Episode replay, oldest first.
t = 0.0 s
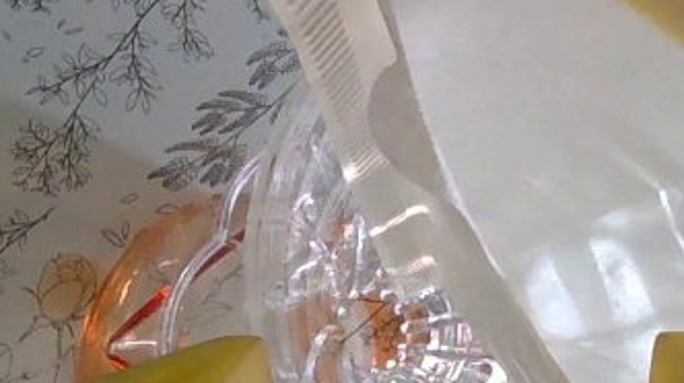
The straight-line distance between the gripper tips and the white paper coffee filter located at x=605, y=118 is 2.4 inches.
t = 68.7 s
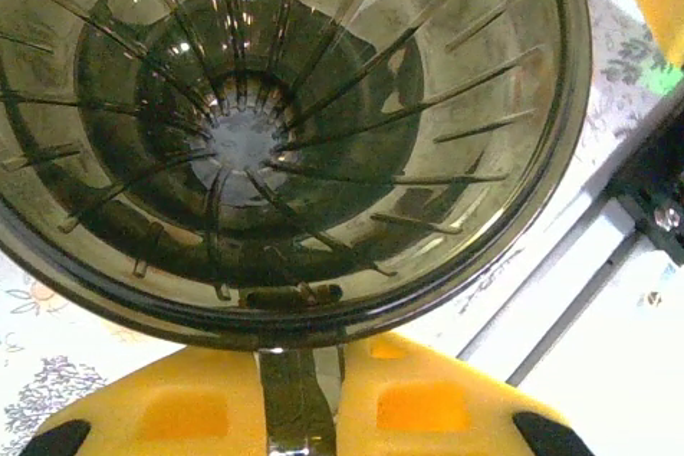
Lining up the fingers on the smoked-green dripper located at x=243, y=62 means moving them 0.6 inches left and 1.1 inches up.
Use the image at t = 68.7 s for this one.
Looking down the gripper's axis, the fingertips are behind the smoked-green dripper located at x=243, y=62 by 2.9 inches.
